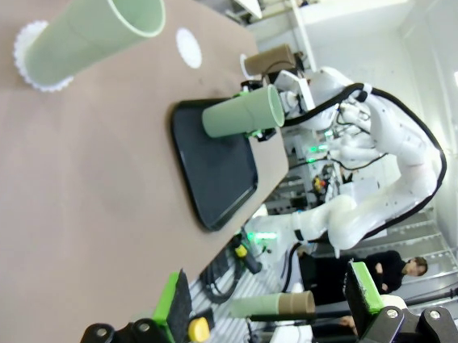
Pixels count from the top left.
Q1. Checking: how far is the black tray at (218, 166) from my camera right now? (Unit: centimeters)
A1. 65.1

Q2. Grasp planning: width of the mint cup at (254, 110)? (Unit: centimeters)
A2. 7.6

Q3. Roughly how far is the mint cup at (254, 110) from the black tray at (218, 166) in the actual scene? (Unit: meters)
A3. 0.158

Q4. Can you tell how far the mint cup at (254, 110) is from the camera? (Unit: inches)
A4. 22.2

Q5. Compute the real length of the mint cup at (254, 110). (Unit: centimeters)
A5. 17.2

